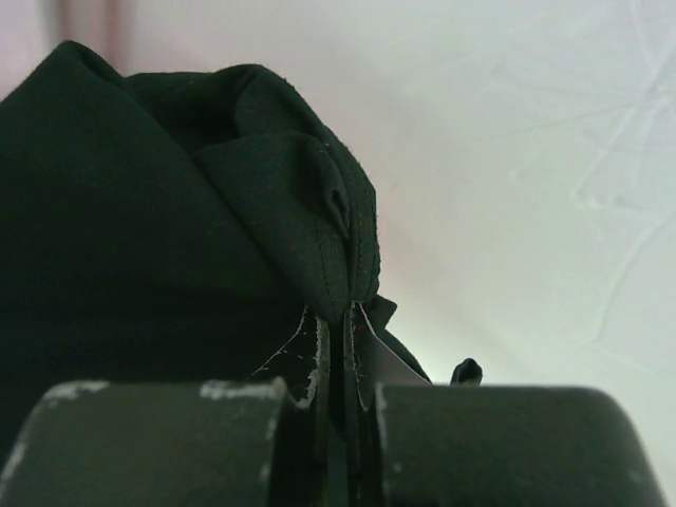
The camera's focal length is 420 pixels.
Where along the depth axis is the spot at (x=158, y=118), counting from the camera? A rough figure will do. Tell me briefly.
0.17 meters from the camera.

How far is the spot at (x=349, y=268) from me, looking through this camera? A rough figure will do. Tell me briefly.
About 0.13 meters.

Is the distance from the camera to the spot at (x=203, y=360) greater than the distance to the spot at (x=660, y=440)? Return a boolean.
false

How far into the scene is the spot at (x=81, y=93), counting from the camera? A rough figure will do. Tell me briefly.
Roughly 0.16 meters from the viewpoint.

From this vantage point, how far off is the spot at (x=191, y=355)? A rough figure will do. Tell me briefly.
Its depth is about 0.16 meters.

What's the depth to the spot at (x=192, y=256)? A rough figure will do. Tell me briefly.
About 0.17 meters.

